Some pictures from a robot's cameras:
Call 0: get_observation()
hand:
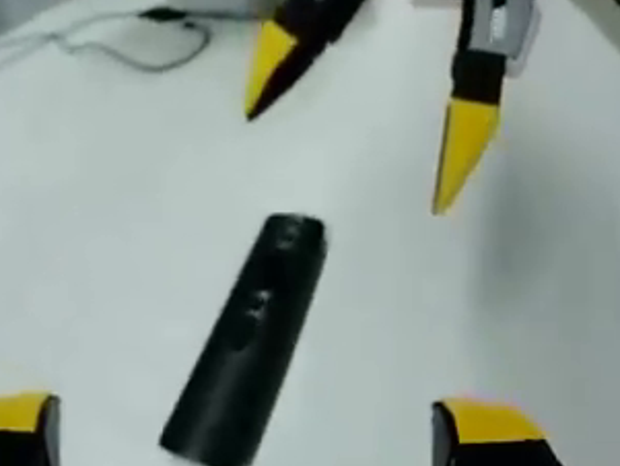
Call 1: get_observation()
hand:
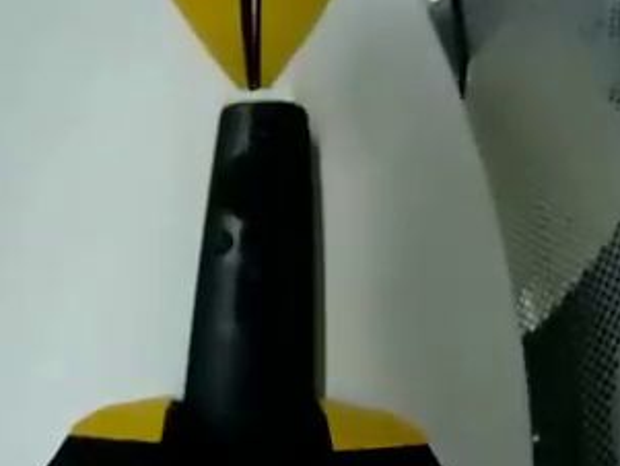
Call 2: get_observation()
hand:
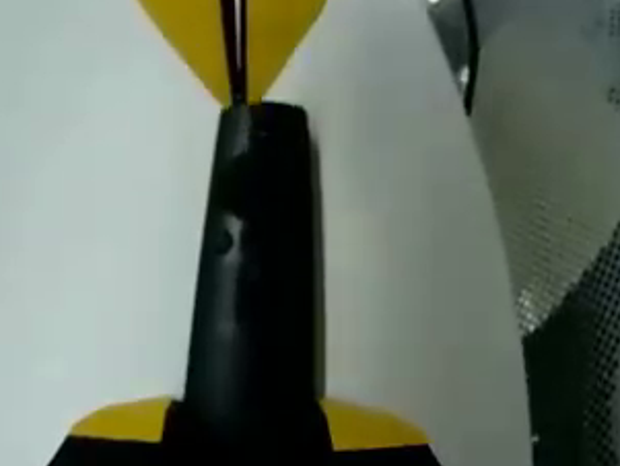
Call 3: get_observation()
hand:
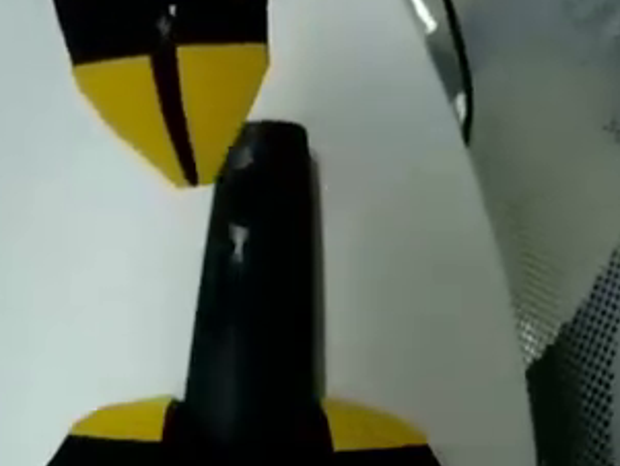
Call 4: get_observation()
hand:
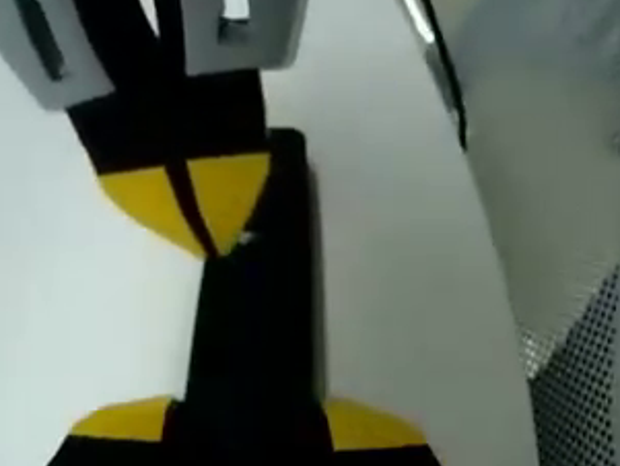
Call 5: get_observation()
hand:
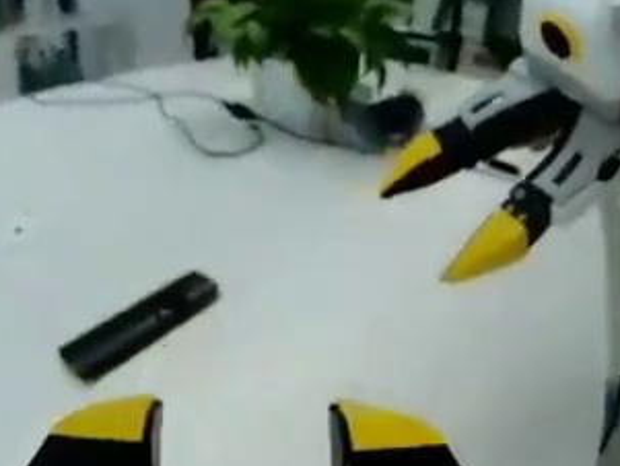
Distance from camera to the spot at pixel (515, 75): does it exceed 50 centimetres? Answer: no
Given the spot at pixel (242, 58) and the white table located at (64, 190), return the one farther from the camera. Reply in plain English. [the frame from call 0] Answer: It would be the spot at pixel (242, 58).
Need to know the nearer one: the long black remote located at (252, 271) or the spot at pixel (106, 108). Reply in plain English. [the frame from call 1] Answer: The long black remote located at (252, 271) is in front.
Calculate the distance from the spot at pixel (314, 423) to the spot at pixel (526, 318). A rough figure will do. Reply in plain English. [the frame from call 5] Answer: Looks like 25 centimetres.
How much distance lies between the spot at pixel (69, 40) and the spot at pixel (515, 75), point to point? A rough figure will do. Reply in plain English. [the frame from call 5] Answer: Around 281 centimetres.
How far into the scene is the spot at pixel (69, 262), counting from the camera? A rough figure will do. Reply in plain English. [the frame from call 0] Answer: About 26 centimetres.
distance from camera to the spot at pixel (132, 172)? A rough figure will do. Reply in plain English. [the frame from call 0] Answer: That's 32 centimetres.
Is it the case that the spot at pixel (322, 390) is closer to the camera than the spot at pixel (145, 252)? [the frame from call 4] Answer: yes
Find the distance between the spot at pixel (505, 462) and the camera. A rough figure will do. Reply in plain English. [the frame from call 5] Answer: The spot at pixel (505, 462) sits about 26 centimetres away.
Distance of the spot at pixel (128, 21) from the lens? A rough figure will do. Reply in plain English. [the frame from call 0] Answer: The depth is 63 centimetres.
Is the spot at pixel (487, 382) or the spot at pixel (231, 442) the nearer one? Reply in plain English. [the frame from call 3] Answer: The spot at pixel (231, 442), I think.
